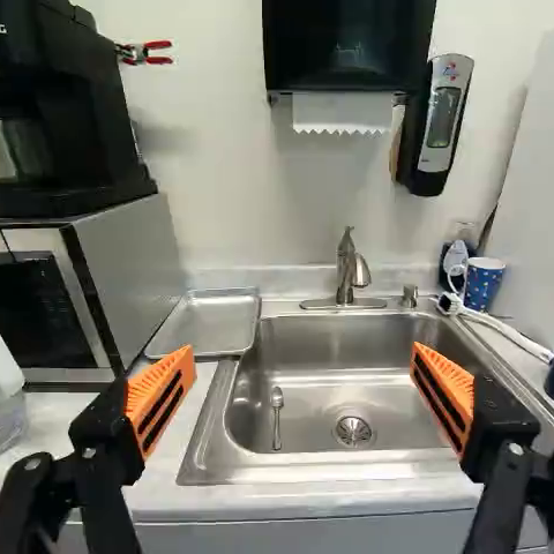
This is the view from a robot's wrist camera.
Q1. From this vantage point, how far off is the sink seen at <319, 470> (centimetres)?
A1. 39.8 cm

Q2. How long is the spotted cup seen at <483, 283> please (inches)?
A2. 5.9 in

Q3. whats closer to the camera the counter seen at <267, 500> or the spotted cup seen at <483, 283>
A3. the counter

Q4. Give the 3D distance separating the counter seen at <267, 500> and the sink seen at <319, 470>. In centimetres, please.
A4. 8.1 cm

